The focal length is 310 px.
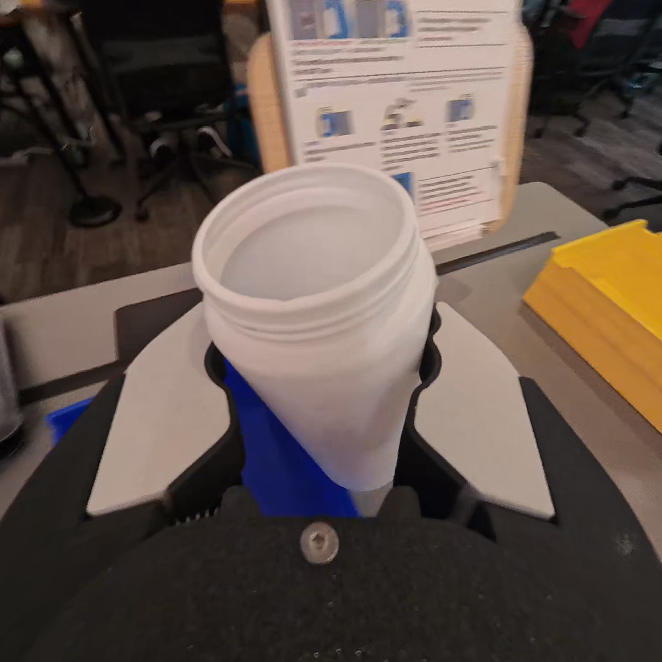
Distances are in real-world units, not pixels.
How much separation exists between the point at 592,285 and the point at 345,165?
0.469 m

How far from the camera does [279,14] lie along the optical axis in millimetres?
256

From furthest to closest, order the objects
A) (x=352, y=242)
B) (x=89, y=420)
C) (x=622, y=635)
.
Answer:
(x=352, y=242)
(x=89, y=420)
(x=622, y=635)

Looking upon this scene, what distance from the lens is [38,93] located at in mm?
2145

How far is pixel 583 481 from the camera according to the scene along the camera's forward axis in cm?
6.3

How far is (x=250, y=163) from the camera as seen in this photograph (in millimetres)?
1865

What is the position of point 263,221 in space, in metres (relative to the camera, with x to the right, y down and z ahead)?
(-0.022, -0.036, 0.101)

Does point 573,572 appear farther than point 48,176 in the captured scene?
No

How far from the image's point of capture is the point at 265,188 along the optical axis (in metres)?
0.096

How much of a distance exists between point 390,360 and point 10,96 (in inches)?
122.07

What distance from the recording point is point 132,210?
161.3cm

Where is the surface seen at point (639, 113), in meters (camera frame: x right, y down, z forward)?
(2.793, -1.973, 2.867)

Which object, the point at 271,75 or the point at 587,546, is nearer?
the point at 587,546

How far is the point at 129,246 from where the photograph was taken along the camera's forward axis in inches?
57.74

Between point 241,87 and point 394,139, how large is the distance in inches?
82.65

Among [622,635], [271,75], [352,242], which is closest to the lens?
[622,635]

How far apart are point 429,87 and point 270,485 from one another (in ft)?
1.507

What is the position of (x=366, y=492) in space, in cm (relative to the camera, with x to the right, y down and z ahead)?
(3.8, 17.6, 34.8)

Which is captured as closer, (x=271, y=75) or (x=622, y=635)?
(x=622, y=635)

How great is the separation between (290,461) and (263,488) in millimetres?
38

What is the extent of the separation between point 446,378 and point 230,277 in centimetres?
7.1

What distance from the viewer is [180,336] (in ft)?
0.330

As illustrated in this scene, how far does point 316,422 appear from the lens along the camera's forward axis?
103 millimetres
